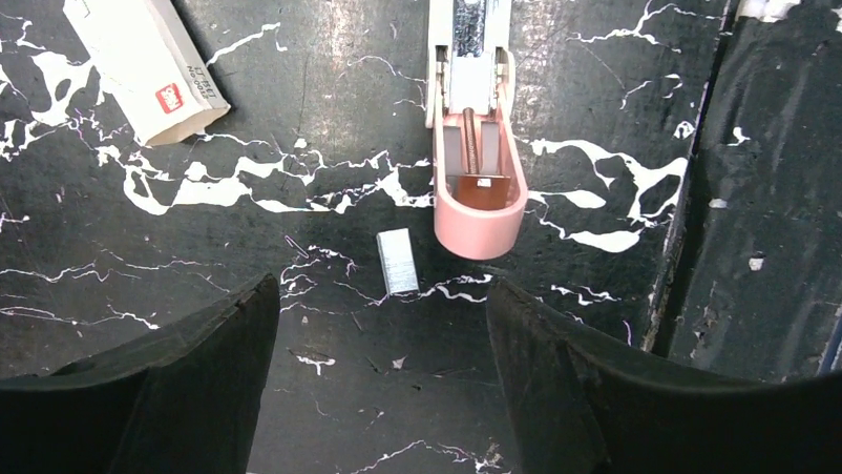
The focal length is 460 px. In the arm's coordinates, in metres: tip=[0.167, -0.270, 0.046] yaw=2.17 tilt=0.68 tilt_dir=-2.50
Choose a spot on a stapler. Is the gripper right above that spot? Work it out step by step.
Stapler: pixel (466, 78)
Going straight down, the gripper lands at: (385, 257)
Gap right in the image ≈ 0.027 m
Gap up in the image ≈ 0.065 m
Image right, in the arm's axes = (cos(yaw), sin(yaw)) = (cos(2.17), sin(2.17)) = (-0.564, 0.826)
Image up, in the arm's axes = (-sin(yaw), cos(yaw)) = (-0.826, -0.564)
Move = gap right × image right + gap up × image up = 0.027 × (-0.564, 0.826) + 0.065 × (-0.826, -0.564) = (-0.069, -0.014) m
Target = tip + move = (0.167, -0.270) + (-0.069, -0.014) = (0.098, -0.284) m
Length of the move = √((-0.069)² + (-0.014)²) = 0.070 m
Lined up (within 0.02 m)? 0.070 ≥ 0.02, so no
